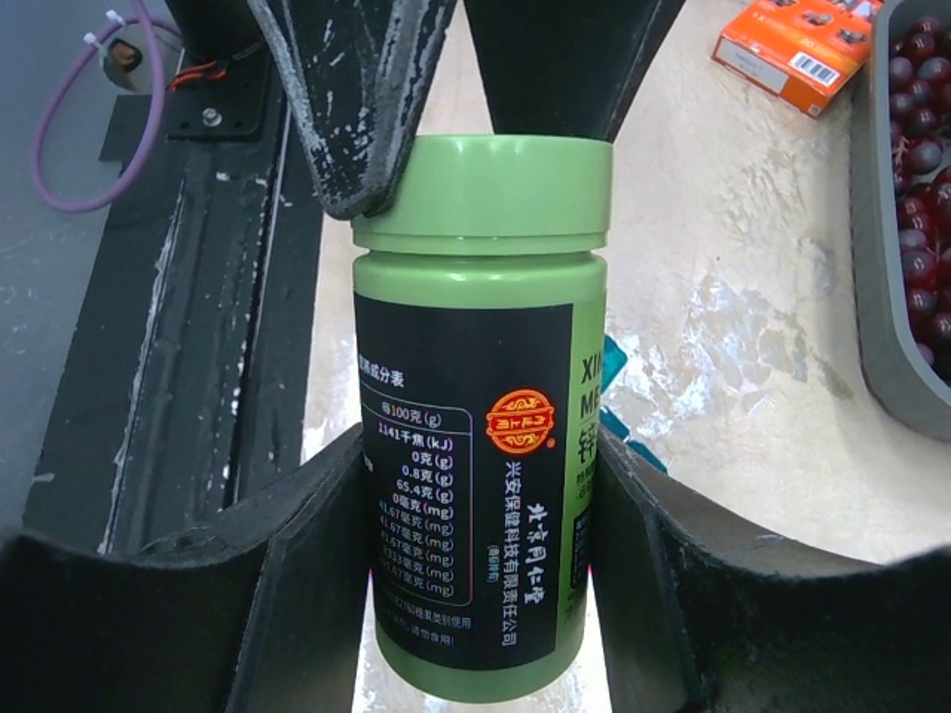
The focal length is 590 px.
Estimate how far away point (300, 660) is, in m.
0.081
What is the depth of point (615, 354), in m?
0.313
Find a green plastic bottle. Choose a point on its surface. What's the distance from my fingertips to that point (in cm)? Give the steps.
Where the fingertips would meet: pixel (481, 435), depth ≈ 14.9 cm
Green plastic bottle: pixel (480, 281), depth ≈ 9.5 cm
Forward = object depth − fingertip depth = 9.5 − 14.9 = -5.4 cm
Right of the fingertips ≈ 0.0 cm
Down from the fingertips ≈ -3.2 cm
Straight-line distance = √(forward² + right² + down²) = √((-5.4)² + 0.0² + (-3.2)²) = 6.3 cm
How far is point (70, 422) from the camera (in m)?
0.346
